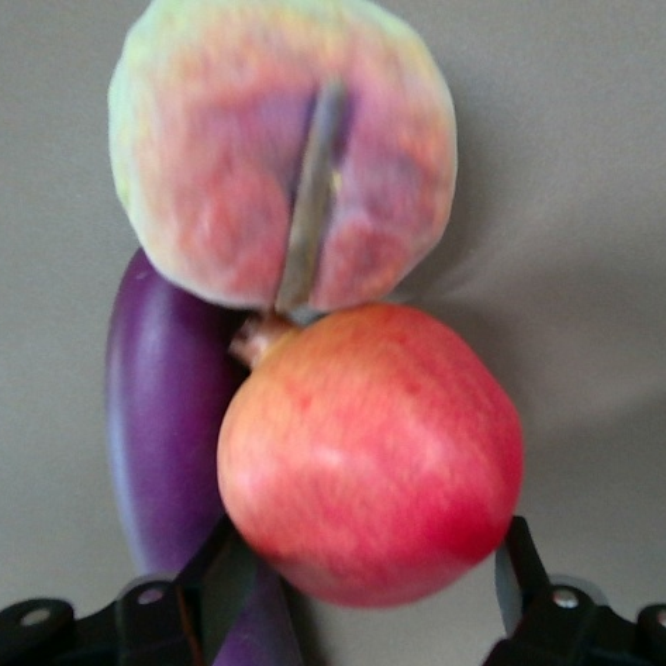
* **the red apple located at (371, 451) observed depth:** 11.5cm
